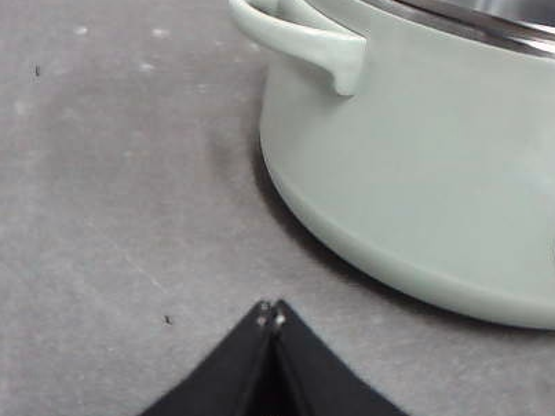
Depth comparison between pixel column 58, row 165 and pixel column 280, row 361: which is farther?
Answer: pixel column 58, row 165
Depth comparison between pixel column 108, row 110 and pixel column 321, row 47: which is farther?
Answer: pixel column 108, row 110
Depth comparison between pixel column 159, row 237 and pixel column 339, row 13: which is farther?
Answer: pixel column 159, row 237
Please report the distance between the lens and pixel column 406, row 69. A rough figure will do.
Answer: 227 mm
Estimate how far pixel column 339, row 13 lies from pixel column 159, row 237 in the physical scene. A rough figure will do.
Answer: 142 mm
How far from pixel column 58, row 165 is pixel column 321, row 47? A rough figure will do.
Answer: 188 mm
